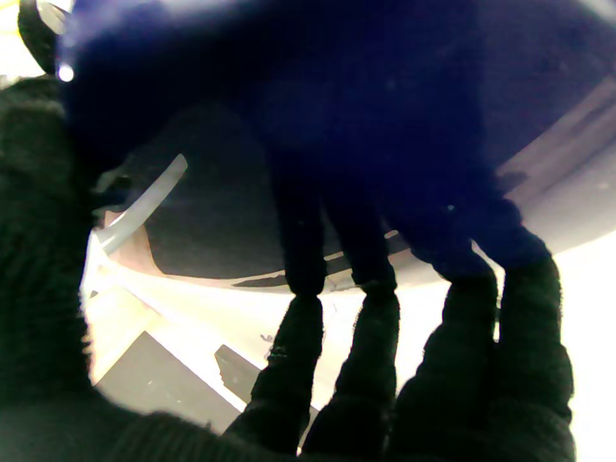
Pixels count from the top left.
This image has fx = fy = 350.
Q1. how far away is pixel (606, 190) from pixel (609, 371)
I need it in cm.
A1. 10 cm

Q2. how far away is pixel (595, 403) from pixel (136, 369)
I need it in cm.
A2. 67 cm

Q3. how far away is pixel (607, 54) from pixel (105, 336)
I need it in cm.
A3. 83 cm

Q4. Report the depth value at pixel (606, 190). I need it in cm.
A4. 9 cm

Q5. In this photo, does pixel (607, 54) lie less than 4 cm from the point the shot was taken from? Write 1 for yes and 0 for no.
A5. 0

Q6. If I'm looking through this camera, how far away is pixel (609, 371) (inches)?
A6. 6 in

